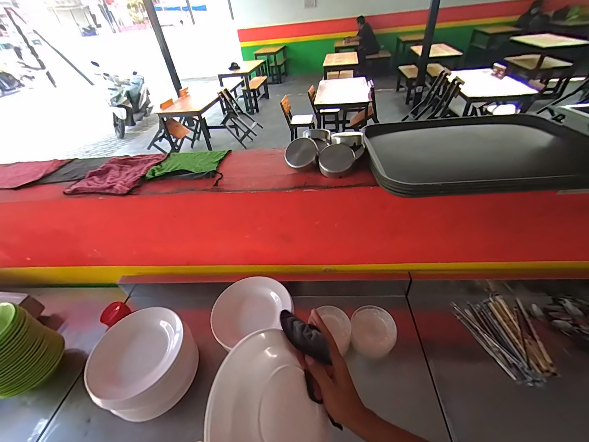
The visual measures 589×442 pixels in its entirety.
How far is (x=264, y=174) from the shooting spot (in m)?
0.769

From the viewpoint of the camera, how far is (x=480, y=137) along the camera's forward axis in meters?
0.851

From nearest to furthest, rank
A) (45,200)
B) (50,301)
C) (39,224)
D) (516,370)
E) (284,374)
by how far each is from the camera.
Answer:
(284,374), (516,370), (45,200), (39,224), (50,301)

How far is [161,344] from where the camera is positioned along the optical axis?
0.661m

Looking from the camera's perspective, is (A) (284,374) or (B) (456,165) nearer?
(A) (284,374)

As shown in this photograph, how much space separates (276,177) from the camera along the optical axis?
2.438 ft

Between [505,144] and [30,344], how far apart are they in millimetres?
1489

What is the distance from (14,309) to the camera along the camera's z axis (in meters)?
0.687

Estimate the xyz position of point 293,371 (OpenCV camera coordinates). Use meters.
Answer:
(-0.002, 0.229, 0.389)

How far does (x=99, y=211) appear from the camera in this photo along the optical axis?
0.766 meters

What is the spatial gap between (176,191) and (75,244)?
0.484m

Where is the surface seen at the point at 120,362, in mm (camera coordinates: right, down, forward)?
(-427, 348, 626)

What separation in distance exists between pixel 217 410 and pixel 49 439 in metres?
0.668

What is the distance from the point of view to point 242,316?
2.363 ft

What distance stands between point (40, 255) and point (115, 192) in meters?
0.538

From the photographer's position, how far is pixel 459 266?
0.847 metres

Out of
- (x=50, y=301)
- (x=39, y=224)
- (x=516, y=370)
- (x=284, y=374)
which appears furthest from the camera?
(x=50, y=301)

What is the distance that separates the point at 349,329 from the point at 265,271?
1.122 ft

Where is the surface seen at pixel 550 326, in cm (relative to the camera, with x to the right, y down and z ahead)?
(75.4, 31.0, 75.2)

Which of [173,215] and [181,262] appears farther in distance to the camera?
[181,262]

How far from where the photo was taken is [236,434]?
12.27 inches

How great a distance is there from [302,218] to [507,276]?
2.302 feet

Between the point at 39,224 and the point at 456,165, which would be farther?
the point at 456,165
